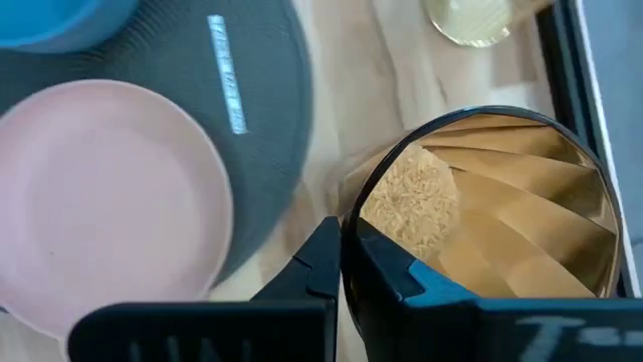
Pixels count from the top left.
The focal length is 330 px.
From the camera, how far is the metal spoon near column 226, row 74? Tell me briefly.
Somewhere near 27.2 cm.
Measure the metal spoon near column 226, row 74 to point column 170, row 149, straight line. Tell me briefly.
They're about 7.7 cm apart.
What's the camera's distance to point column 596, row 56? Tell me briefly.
Point column 596, row 56 sits about 27.3 cm away.
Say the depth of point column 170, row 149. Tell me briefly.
Estimated at 26.6 cm.
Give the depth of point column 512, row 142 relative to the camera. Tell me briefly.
I'd estimate 12.8 cm.
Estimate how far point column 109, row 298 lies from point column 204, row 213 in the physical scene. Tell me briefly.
Roughly 10.6 cm in a straight line.
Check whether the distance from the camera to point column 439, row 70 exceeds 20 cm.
Yes.
